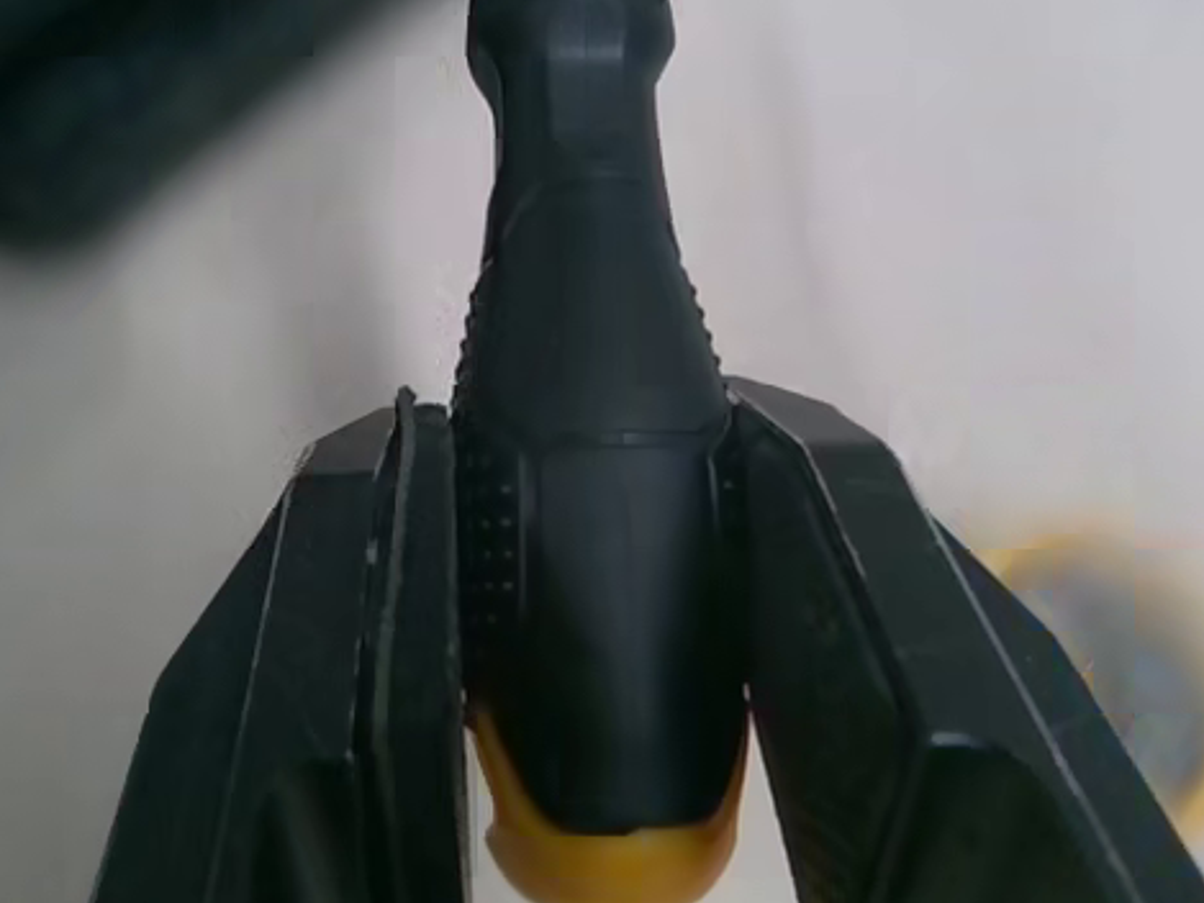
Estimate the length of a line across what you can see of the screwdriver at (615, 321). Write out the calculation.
Actual span ≈ 2.0 cm
Endpoints: (467, 328), (700, 318)
Span in the image = √((700 - 467)² + (328 - 318)²) = 233 px
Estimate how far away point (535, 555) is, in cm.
7.7
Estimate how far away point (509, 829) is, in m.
0.078
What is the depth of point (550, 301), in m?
0.085
